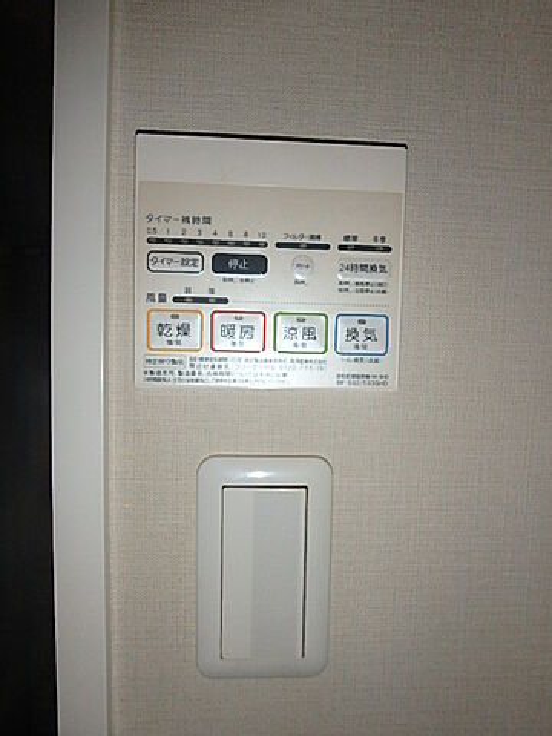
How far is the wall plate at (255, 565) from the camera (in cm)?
22.8
